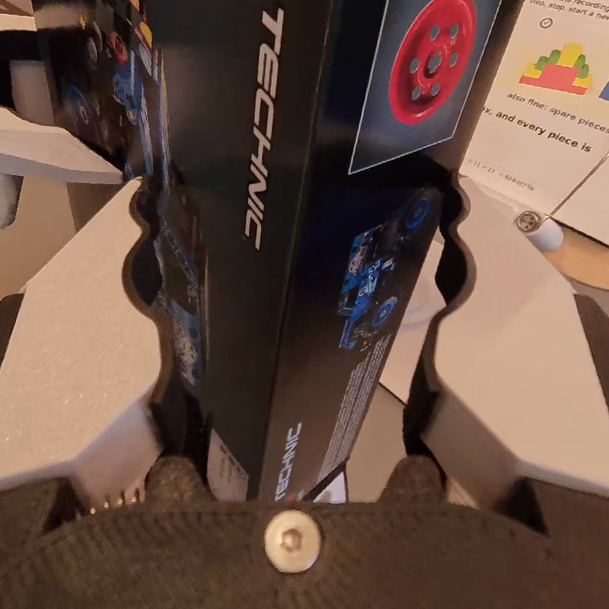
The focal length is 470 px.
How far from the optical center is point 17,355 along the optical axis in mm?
77

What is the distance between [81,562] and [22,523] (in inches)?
0.47

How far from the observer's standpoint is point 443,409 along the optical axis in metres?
0.074

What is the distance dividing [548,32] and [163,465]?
0.305 m

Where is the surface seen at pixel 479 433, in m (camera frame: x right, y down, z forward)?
(0.024, 0.017, 0.070)

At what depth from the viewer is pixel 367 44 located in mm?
78

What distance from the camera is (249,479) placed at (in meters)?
0.178

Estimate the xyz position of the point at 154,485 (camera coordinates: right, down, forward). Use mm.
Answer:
(-19, 21, 63)

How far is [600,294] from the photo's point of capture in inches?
17.43

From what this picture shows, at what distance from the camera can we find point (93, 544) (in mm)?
54

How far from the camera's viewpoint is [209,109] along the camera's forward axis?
108 mm

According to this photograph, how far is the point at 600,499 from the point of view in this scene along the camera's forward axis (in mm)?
63

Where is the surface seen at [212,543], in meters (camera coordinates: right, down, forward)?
(-0.010, 0.024, 0.055)

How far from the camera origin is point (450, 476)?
0.256 ft
